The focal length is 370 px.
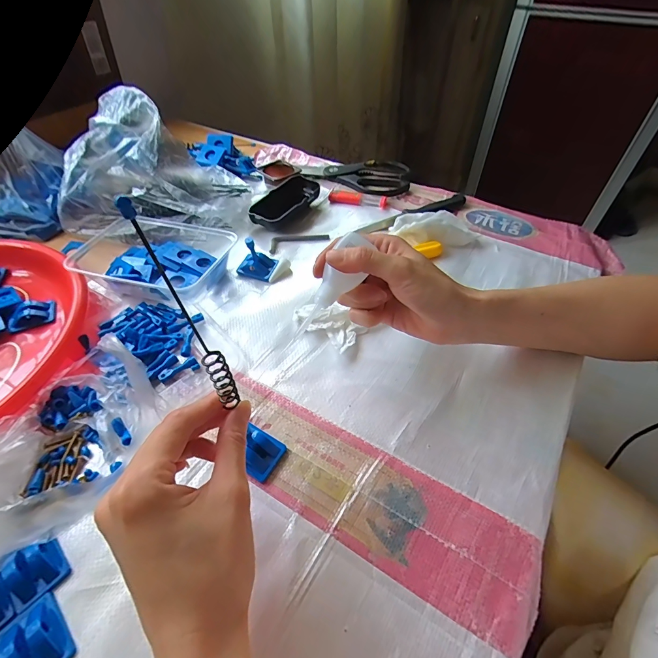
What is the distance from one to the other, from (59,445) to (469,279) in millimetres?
443

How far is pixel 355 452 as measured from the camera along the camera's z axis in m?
0.299

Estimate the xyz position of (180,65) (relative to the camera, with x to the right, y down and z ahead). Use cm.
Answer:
(-40.7, -72.3, 100.3)

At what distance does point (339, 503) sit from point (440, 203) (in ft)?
1.396

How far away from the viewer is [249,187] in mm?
522

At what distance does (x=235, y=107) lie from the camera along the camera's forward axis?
1.115 metres

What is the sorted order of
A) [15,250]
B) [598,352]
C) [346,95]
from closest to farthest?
[598,352], [15,250], [346,95]

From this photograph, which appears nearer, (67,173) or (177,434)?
(177,434)

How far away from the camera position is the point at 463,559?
0.247m

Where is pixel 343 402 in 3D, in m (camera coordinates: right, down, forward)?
(0.013, 0.067, 0.331)

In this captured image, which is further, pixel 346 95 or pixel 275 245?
pixel 346 95

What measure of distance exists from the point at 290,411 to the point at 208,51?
1089mm

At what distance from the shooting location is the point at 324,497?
0.915 ft

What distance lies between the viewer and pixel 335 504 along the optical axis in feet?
0.903

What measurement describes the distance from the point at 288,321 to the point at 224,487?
0.683ft

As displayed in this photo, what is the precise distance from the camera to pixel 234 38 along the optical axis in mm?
956

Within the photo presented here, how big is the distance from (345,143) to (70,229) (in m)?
1.098

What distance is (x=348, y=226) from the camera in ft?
1.641

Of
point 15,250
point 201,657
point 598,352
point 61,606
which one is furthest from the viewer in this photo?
point 15,250

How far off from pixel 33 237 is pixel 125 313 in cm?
23.7

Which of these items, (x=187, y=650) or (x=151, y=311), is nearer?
(x=187, y=650)

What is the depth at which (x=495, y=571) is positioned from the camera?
244 millimetres

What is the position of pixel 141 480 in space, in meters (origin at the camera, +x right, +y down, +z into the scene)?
(-0.091, 0.074, 0.177)
